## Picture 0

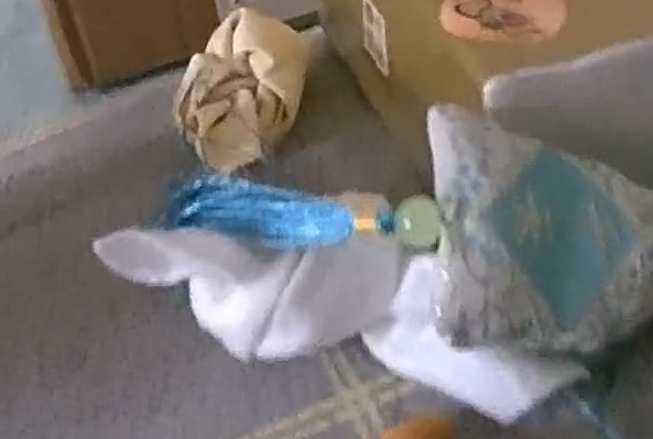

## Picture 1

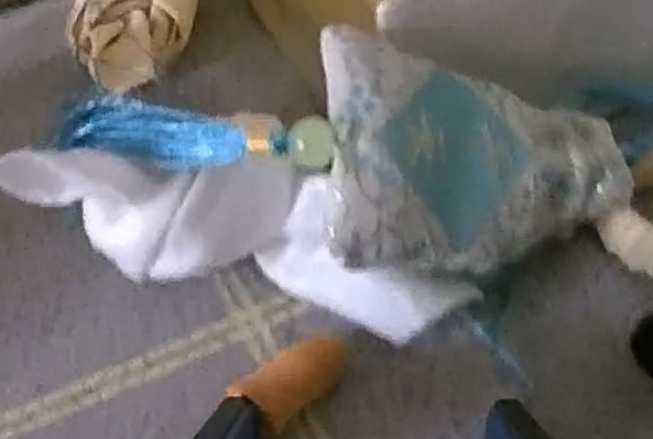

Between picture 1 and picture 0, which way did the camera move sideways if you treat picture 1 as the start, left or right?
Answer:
Left
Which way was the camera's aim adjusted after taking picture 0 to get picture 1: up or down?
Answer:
Down
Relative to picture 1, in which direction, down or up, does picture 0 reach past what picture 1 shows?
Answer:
Up
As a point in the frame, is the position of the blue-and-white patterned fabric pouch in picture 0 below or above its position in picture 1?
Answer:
Below
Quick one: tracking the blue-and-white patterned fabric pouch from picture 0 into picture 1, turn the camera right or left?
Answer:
Left
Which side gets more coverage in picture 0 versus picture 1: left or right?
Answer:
Left
